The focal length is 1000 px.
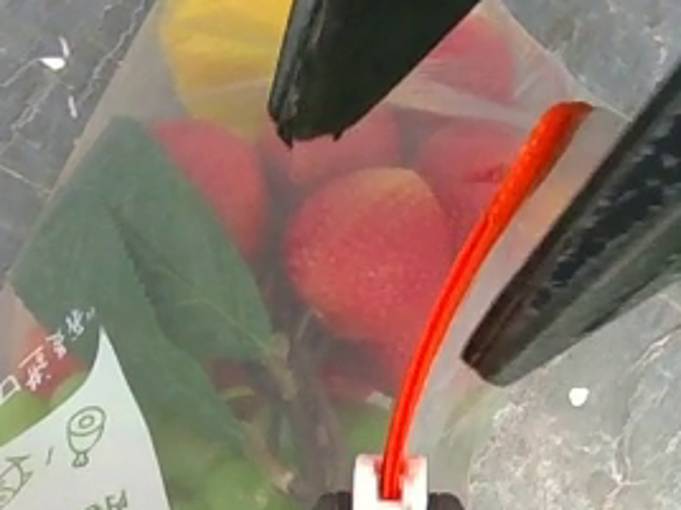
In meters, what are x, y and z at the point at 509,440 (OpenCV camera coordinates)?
(0.062, 0.068, 0.356)

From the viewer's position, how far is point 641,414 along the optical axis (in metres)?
0.361

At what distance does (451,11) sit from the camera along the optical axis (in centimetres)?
14.1

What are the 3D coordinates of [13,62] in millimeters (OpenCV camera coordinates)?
(-115, -67, 370)

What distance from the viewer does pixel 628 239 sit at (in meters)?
0.100

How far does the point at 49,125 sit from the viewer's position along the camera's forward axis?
366mm

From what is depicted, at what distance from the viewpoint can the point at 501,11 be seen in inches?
15.24

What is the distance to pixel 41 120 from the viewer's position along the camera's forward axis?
36.6 centimetres

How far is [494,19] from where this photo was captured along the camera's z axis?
0.386 metres

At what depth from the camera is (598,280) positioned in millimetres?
104
